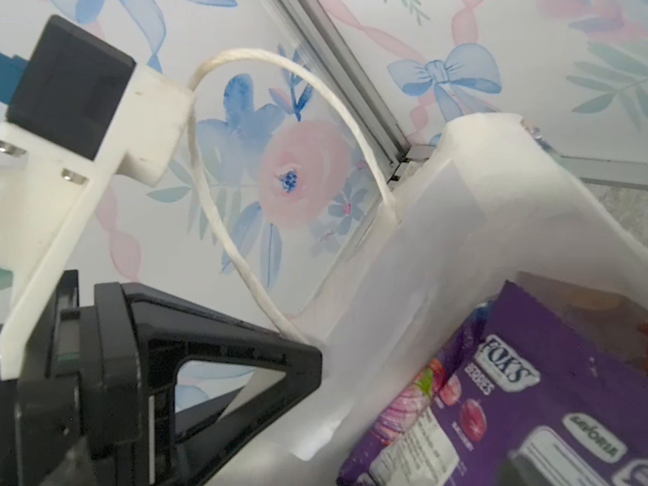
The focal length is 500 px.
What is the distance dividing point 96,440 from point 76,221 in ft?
0.177

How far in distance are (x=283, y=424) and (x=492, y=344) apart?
0.100 metres

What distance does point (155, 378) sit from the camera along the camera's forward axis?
155 mm

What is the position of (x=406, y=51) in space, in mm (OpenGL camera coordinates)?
(89, 200, -542)

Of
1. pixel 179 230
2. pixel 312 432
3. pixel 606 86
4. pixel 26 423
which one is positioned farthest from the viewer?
pixel 179 230

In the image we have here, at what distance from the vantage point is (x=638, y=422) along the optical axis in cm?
16.7

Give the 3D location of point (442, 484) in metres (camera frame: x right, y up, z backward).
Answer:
(0.046, -0.089, -0.209)

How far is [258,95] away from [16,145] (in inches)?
18.07

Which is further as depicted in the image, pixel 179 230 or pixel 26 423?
pixel 179 230

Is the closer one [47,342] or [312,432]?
[47,342]

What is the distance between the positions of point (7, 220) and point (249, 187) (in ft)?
1.457

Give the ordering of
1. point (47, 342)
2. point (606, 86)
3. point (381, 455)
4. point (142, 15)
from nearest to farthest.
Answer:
point (47, 342) < point (381, 455) < point (606, 86) < point (142, 15)

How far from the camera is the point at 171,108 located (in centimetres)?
14.4

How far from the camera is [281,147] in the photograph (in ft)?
1.964

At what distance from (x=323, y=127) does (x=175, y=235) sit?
0.746ft

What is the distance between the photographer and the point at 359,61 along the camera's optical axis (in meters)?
0.603

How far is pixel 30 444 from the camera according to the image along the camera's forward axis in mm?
116

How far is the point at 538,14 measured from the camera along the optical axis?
409 mm

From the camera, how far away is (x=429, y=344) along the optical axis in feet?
0.825

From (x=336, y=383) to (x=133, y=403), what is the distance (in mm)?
106

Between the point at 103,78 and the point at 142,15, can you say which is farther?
the point at 142,15

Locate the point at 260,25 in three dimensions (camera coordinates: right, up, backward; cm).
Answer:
(-7.6, 23.4, -54.8)

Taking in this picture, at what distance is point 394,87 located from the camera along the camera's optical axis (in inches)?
23.95
